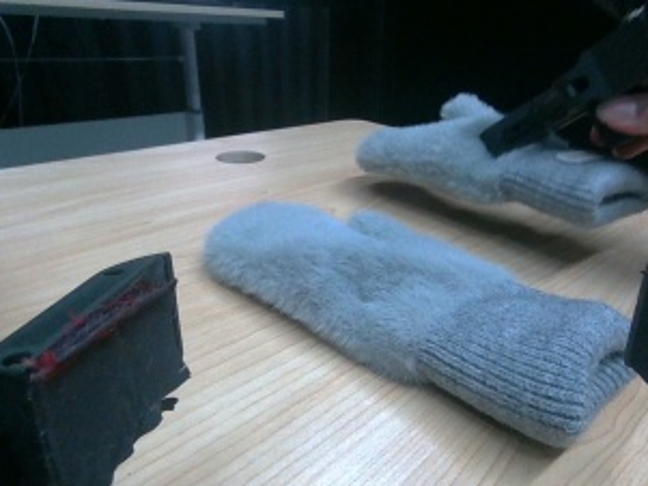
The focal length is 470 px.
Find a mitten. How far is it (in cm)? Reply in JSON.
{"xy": [425, 310], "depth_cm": 20.0}
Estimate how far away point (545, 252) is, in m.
0.315
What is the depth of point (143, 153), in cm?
47.8
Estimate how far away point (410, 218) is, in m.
0.356
